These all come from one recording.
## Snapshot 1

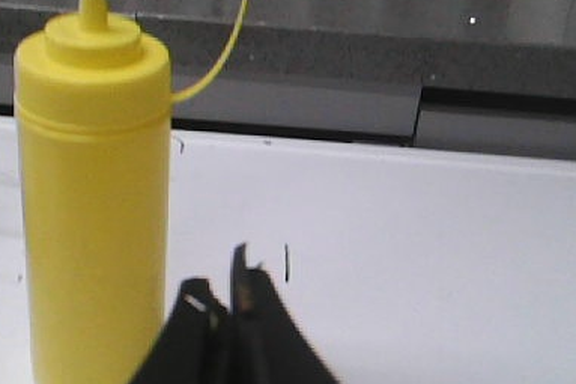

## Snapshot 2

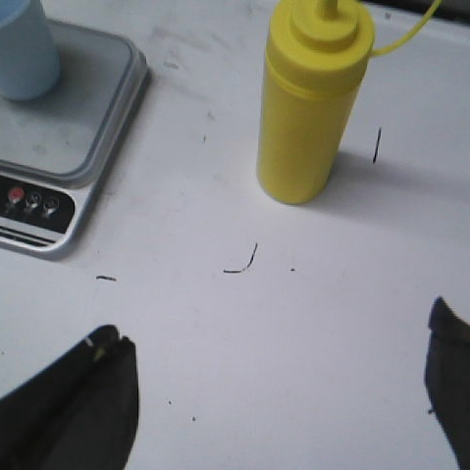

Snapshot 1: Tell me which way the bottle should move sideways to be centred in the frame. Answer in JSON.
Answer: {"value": "right"}
